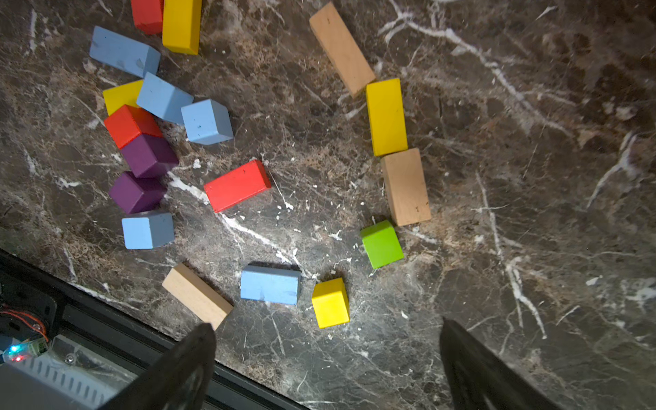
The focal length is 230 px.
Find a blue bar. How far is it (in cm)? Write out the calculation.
Pixel: (271, 285)
Edges: (241, 281), (299, 288)
Span in the image = sqrt((299 - 241)**2 + (288 - 281)**2) = 58 px
Actual span ~ 6.1 cm
Distance = focal length * actual span / span in the image = 230 * 6.1 / 58 = 24.2 cm
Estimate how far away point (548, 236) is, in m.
0.221
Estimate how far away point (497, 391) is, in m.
0.064
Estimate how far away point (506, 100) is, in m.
0.213
